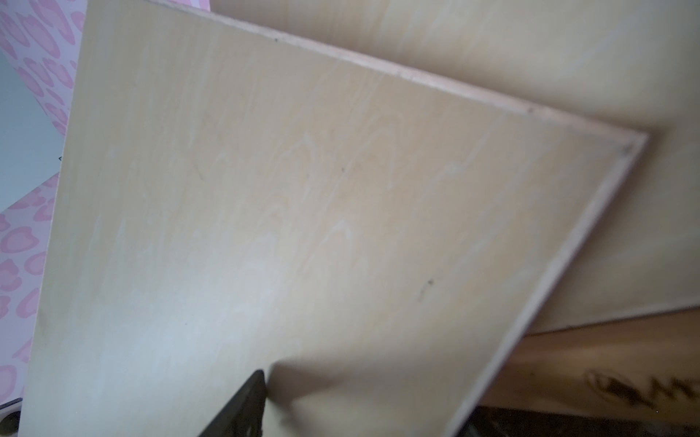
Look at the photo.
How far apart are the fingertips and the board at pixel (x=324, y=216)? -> 5.5 centimetres
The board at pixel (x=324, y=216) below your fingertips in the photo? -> no
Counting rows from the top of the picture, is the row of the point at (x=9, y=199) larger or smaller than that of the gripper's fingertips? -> smaller
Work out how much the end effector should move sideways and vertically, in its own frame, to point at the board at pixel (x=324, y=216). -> left 1.3 centimetres, up 5.2 centimetres
